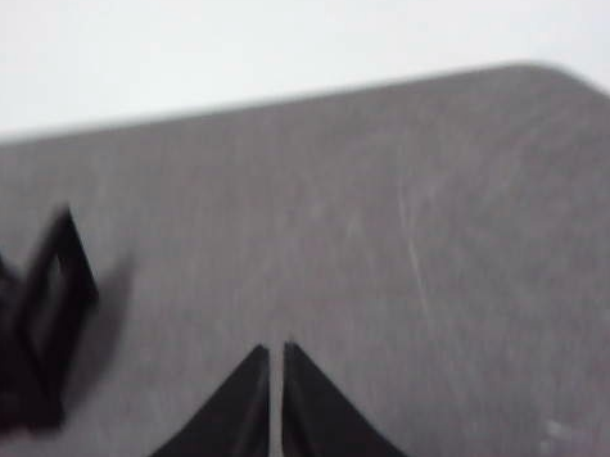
distance camera the spot at pixel column 225, row 120
[cm] Format: JSON
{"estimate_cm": 67.8}
which is deeper the spot at pixel column 242, row 208 or the spot at pixel column 180, row 339
Format: JSON
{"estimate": "spot at pixel column 242, row 208"}
From the camera, how far is the spot at pixel column 176, row 352? [cm] Format: JSON
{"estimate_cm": 35.6}
From this vantage point, how far off is the spot at pixel column 61, row 406? [cm] Format: JSON
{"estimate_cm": 31.7}
Is the spot at pixel column 154, row 207 at less than 27 cm from the camera? Format: JSON
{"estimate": false}
From where this photo was taken, how far away is the spot at pixel column 456, row 206? [cm] Format: JSON
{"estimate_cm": 47.8}
